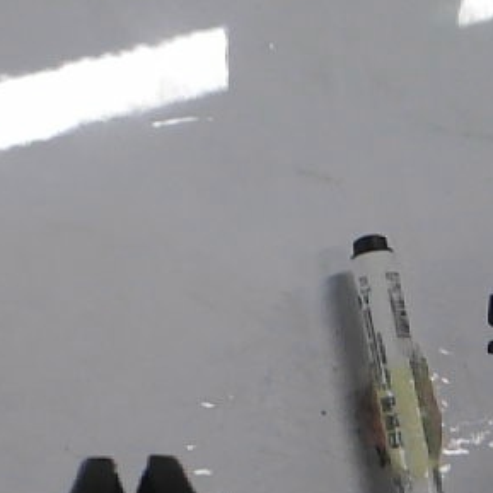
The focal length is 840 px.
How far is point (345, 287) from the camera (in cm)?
34.2
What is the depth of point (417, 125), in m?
0.375
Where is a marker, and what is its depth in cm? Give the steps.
Position in the image: (403, 398)
Edge pixels: (376, 421), (438, 412)
Apparent span = √((438 − 376)² + (421 − 412)²) = 63 px
Actual span ≈ 2.5 cm
Depth = focal length × actual span / apparent span = 840 × 2.5 / 63 = 33.3 cm
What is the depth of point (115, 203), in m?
0.321
